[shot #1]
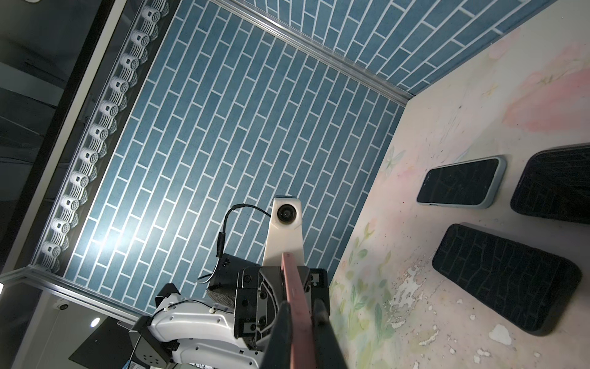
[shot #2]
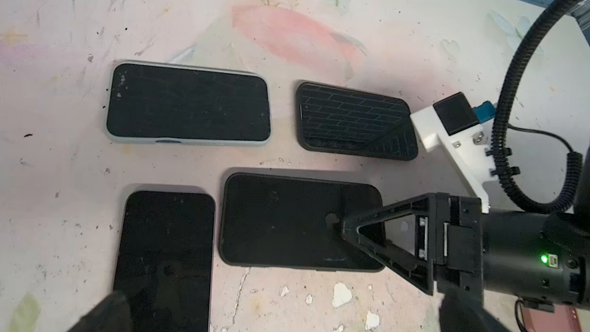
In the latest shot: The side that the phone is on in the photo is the left.
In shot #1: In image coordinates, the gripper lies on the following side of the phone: left.
